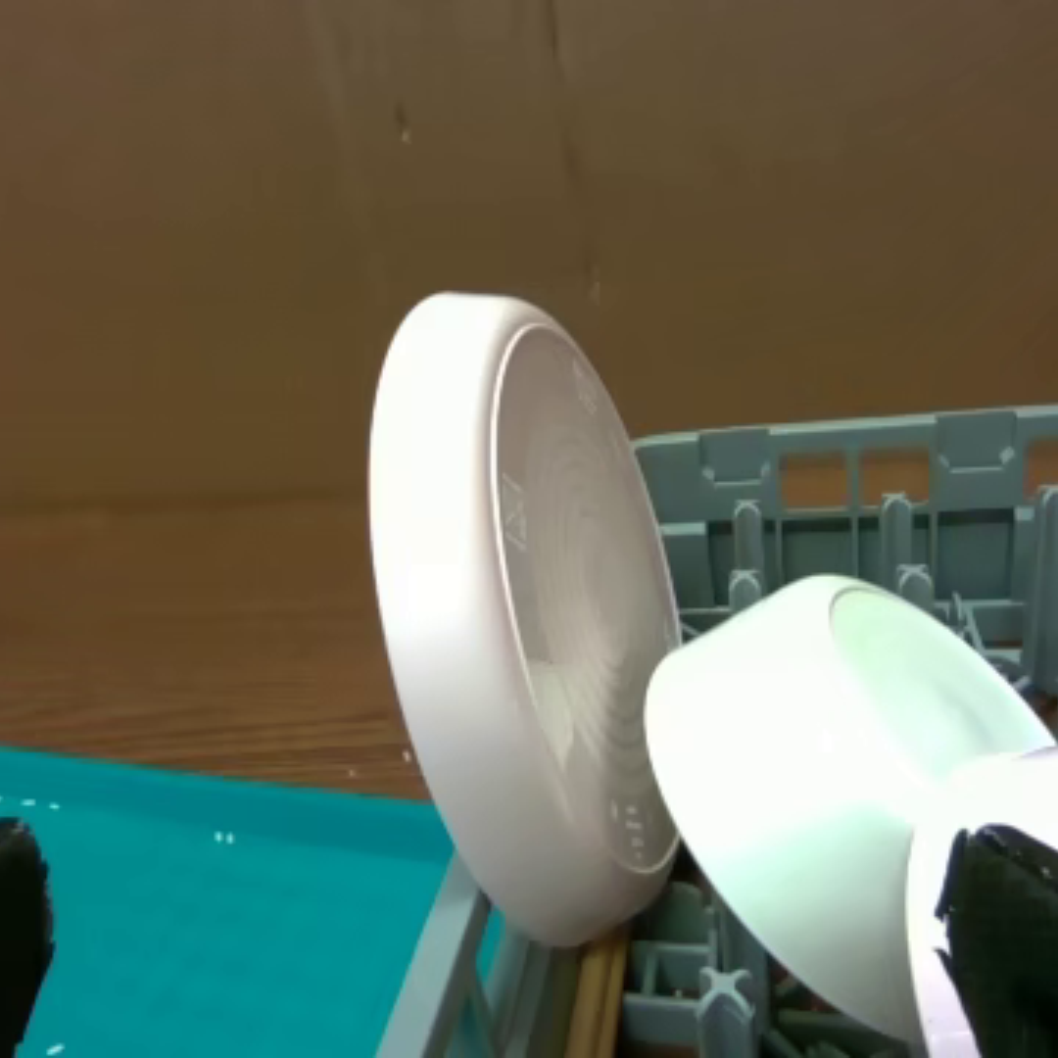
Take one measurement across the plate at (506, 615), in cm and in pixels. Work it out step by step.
Real span ≈ 16.2 cm
Edges: (460, 296), (597, 934)
Span in pixels = √((597 − 460)² + (934 − 296)²) = 653 px
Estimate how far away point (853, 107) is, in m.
0.51
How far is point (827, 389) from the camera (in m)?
0.58
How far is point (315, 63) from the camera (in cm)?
57.5
